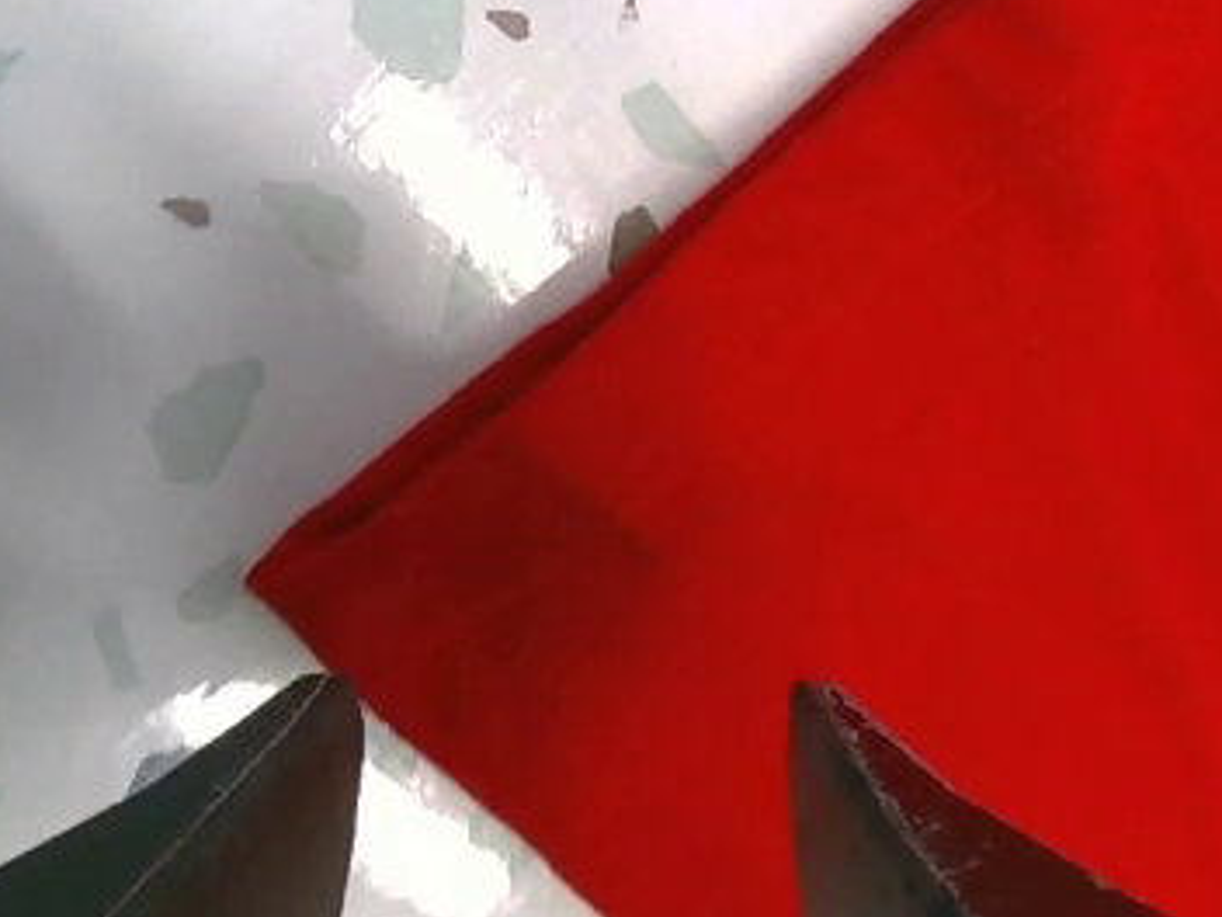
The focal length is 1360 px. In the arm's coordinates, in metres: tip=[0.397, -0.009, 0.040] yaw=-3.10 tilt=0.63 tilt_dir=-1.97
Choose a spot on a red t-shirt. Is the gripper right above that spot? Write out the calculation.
Red t-shirt: pixel (1178, 265)
Going straight down, the gripper lands at: (510, 616)
Offset right in the image ~ 0.097 m
Offset up in the image ~ 0.042 m
Image right, in the arm's axes = (cos(yaw), sin(yaw)) = (cos(-3.10), sin(-3.10)) = (-0.999, -0.042)
Image up, in the arm's axes = (-sin(yaw), cos(yaw)) = (0.042, -0.999)
Move = offset right * image right + offset up * image up = 0.097 * (-0.999, -0.042) + 0.042 * (0.042, -0.999) = (-0.095, -0.046) m
Target = tip + move = (0.397, -0.009) + (-0.095, -0.046) = (0.302, -0.055) m
Distance to move = sqrt((-0.095)**2 + (-0.046)**2) = 0.106 m
Lined up (within 0.02 m)? 0.106 >= 0.02, so no
